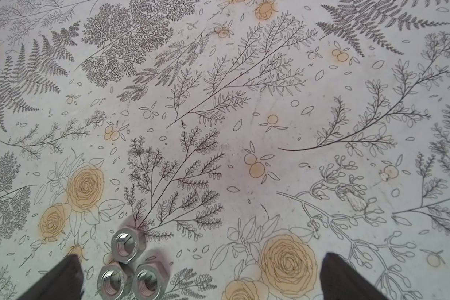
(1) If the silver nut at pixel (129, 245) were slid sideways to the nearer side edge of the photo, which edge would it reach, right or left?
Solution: left
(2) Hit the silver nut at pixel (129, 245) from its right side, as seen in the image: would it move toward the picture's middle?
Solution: no
